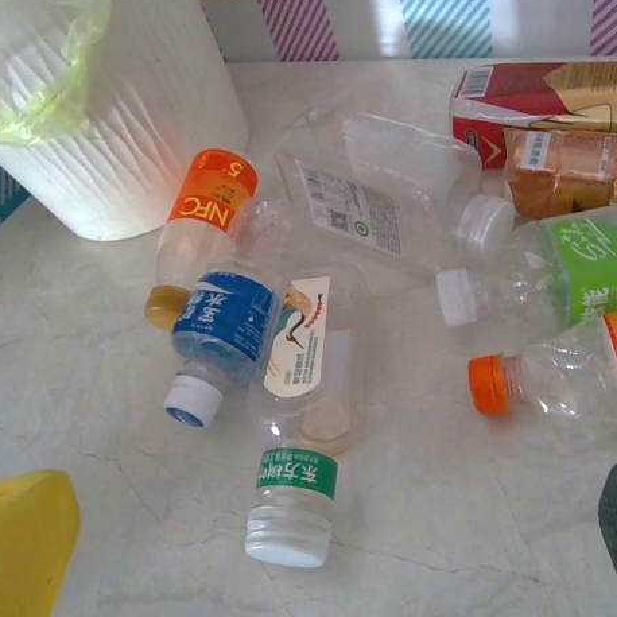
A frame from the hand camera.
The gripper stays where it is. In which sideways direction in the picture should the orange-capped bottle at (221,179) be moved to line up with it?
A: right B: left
A: right
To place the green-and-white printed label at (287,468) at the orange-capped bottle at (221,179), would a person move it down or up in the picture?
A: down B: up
B: up
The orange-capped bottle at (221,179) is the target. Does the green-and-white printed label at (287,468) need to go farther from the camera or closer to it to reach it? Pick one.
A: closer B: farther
B: farther
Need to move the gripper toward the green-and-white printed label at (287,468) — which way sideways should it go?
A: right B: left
B: left
